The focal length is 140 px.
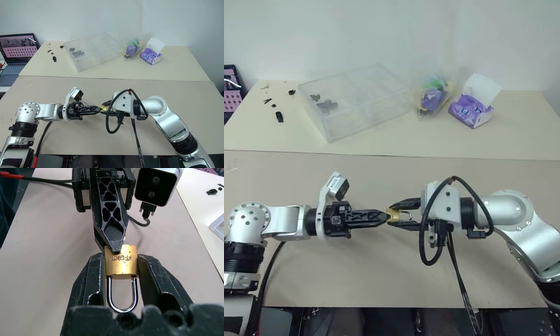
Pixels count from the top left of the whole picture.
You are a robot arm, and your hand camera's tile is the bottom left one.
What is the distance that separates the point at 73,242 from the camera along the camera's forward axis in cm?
23.9

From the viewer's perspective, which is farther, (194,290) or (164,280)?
(194,290)

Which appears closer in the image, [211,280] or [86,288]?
[86,288]

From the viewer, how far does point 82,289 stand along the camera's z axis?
0.212ft

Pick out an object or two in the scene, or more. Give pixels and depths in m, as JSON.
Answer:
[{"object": "brass padlock", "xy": [121, 262], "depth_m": 0.101}]

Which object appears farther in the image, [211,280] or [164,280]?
[211,280]

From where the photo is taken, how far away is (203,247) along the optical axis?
1.055ft

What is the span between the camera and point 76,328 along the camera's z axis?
0.051 m

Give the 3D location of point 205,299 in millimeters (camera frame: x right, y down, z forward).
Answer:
(160, 80, 242)

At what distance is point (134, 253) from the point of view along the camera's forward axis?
109mm

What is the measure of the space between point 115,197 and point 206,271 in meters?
0.257

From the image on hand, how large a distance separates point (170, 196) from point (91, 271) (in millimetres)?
138

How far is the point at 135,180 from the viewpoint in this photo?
14.2 centimetres

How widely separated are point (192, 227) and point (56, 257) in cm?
32.5

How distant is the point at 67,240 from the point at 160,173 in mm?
168

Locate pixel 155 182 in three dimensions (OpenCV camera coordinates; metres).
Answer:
(0.047, -0.075, 0.151)

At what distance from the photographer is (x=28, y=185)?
285 millimetres

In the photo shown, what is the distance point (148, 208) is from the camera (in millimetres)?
186
